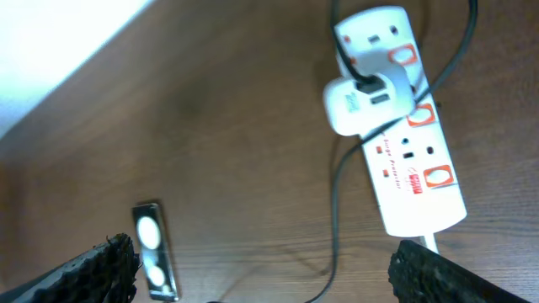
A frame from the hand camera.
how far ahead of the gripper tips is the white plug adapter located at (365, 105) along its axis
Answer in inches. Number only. 5.9
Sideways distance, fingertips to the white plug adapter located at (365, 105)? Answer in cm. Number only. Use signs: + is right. +8.1
